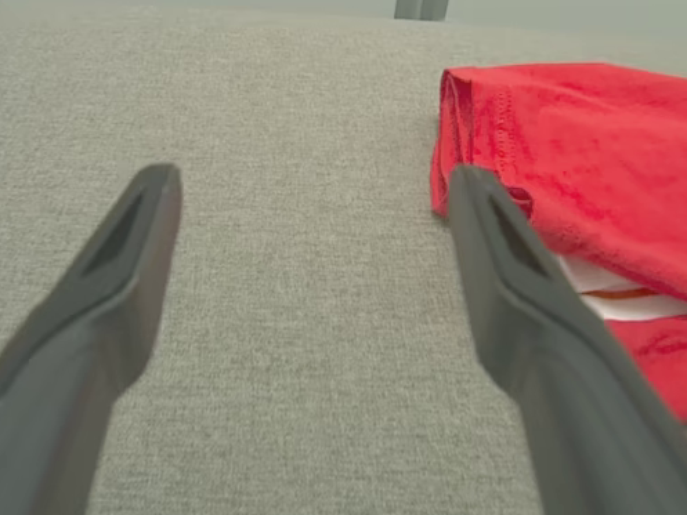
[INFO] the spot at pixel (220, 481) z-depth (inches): 8.3
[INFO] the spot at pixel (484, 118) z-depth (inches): 11.8
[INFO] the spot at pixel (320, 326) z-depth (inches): 9.8
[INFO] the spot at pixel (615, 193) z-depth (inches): 10.8
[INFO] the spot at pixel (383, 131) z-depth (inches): 13.5
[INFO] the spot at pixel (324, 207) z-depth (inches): 11.6
